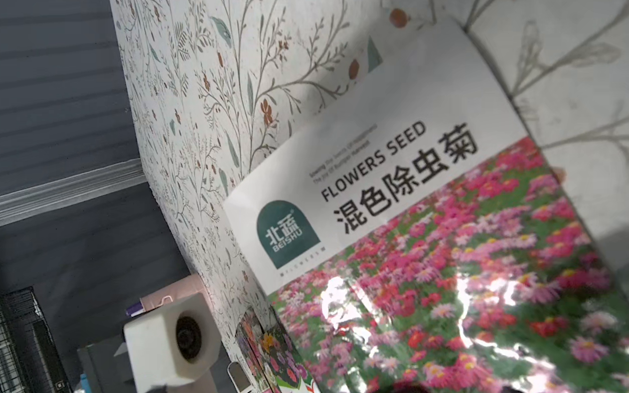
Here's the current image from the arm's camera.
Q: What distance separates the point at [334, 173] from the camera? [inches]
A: ~5 in
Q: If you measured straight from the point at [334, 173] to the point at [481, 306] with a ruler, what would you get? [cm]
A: ~7 cm
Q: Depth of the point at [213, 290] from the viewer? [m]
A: ~0.65 m
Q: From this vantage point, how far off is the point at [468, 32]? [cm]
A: ~10 cm
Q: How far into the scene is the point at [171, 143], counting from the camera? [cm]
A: ~52 cm
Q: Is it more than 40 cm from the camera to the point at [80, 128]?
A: Yes
